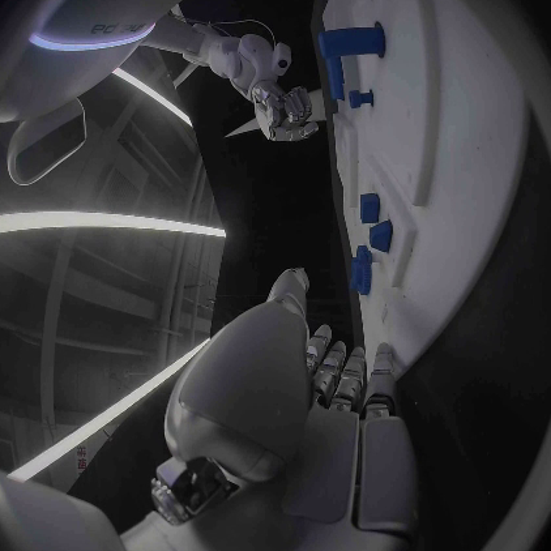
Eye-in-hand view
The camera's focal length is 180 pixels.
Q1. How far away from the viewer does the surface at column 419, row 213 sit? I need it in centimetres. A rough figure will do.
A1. 8 cm, roughly.

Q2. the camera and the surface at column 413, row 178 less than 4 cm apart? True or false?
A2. False

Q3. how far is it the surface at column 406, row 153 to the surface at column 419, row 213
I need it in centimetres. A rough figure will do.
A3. My estimate is 3 cm.

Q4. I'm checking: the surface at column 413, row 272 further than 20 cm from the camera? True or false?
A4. False

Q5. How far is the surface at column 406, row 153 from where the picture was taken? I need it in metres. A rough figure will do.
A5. Roughly 0.08 m from the viewpoint.

